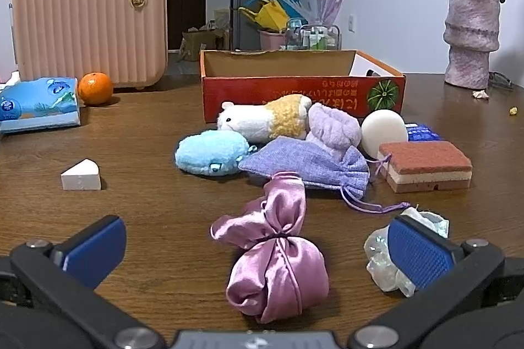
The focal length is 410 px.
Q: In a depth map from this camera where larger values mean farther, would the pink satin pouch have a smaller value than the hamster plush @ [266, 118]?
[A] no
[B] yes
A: B
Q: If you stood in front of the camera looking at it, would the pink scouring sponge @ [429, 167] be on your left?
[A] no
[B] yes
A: B
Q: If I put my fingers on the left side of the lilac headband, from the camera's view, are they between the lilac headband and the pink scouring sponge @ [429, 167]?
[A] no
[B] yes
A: A
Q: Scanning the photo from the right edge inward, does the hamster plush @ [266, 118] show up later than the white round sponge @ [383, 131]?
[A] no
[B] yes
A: B
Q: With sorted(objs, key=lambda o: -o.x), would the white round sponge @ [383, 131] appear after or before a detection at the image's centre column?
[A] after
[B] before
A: B
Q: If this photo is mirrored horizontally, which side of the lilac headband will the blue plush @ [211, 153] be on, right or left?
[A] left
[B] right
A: B
